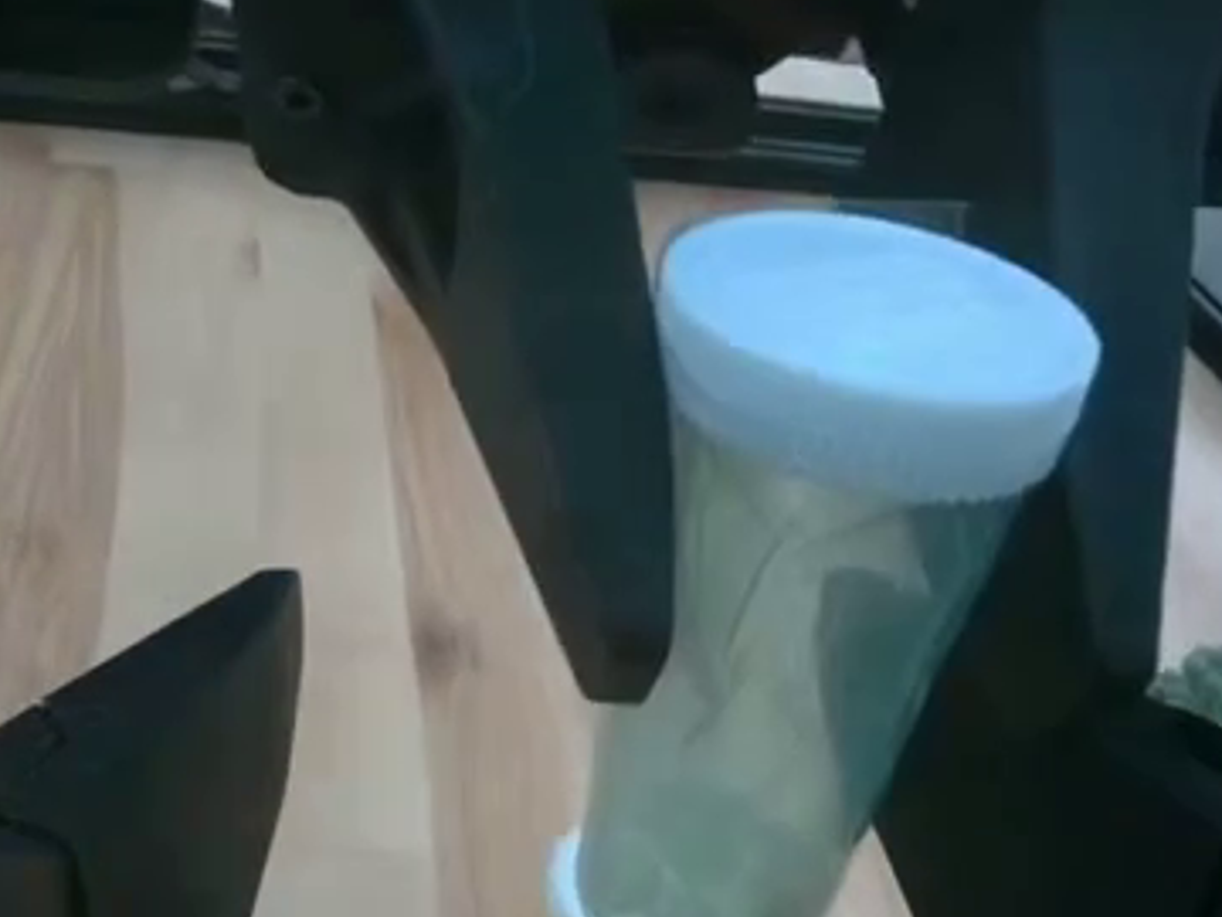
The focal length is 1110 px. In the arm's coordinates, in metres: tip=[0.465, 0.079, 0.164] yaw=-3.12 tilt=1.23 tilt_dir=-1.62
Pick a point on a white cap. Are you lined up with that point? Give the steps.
White cap: pixel (877, 358)
Going straight down, the gripper lands at: (567, 606)
Error right in the picture ~ 0.005 m
Error up in the picture ~ -0.021 m (as if seen from straight overhead; perspective puts the point's pixel above the landing spot)
Picture right, in the arm's axes = (cos(yaw), sin(yaw)) = (cos(-3.12), sin(-3.12)) = (-1.000, -0.022)
Picture up, in the arm's axes = (-sin(yaw), cos(yaw)) = (0.022, -1.000)
Move = error right * picture right + error up * picture up = 0.005 * (-1.000, -0.022) + (-0.021) * (0.022, -1.000) = (-0.005, 0.021) m
Goal = tip + move = (0.465, 0.079) + (-0.005, 0.021) = (0.460, 0.100) m
Length of the move = sqrt((-0.005)**2 + 0.021**2) = 0.022 m
Lined up (within 0.02 m)? 0.022 >= 0.02, so no
